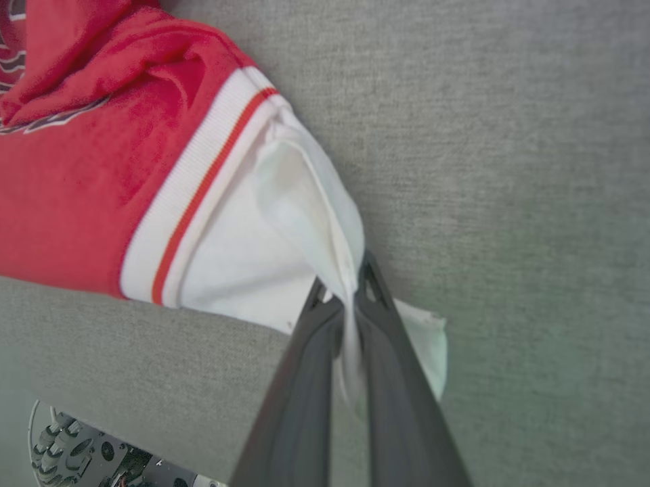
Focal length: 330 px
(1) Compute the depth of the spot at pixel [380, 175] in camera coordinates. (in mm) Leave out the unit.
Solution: 105
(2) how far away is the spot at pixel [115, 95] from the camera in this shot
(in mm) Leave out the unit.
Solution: 131
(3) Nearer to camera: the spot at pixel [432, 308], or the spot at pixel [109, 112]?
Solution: spot at pixel [432, 308]
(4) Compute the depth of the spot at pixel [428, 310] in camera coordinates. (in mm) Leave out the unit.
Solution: 103
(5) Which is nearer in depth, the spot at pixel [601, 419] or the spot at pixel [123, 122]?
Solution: spot at pixel [601, 419]
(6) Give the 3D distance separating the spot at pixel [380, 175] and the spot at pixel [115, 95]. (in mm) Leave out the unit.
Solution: 110
